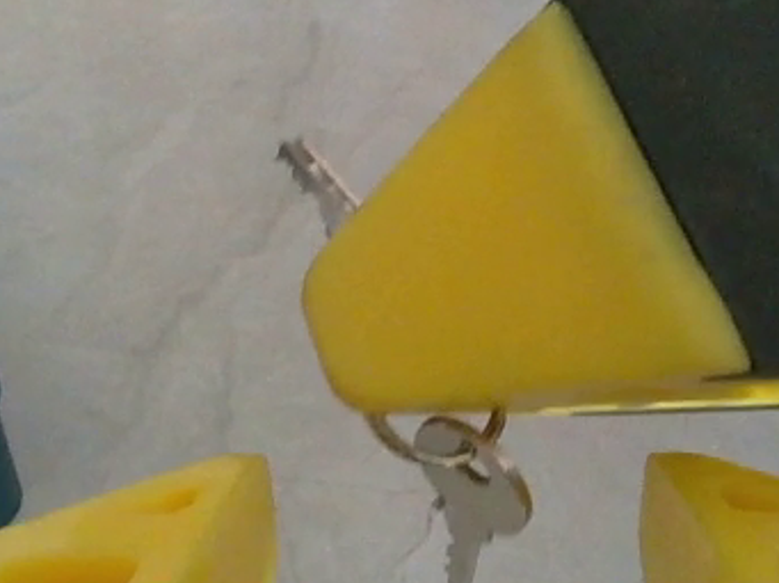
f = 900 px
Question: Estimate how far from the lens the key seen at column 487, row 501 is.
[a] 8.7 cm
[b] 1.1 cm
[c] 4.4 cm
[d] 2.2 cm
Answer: a

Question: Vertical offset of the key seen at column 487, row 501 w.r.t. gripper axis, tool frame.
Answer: up: 0.5 cm

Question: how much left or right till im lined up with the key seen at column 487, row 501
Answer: right: 0.3 cm

